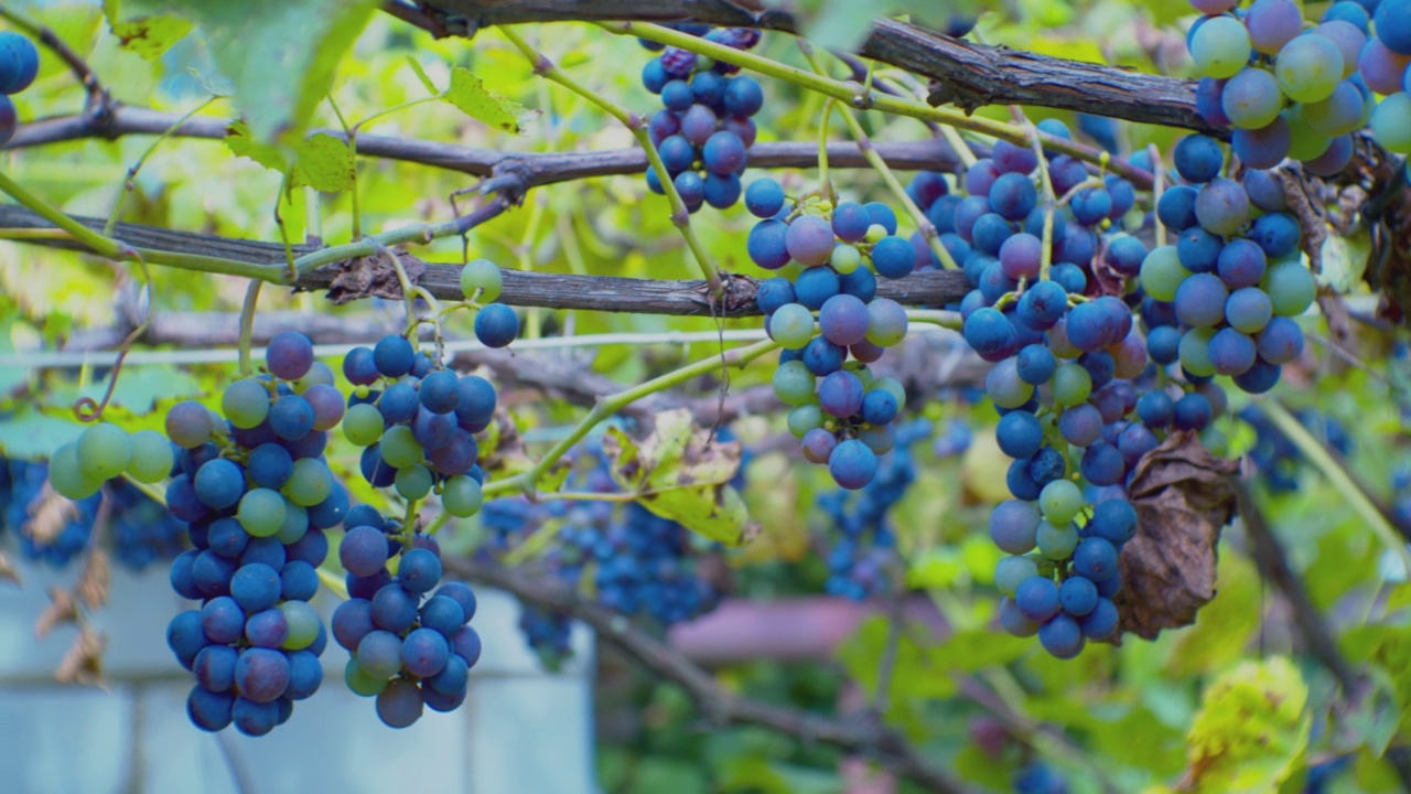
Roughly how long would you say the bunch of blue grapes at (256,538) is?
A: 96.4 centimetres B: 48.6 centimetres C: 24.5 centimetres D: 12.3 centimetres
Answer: D
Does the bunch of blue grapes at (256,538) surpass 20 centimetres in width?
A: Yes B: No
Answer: B
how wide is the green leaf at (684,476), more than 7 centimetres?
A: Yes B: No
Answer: B
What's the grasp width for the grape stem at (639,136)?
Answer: 0.4 centimetres
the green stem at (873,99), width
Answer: 0.6 centimetres
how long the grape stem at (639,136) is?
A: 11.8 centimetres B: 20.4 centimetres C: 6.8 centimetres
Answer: A
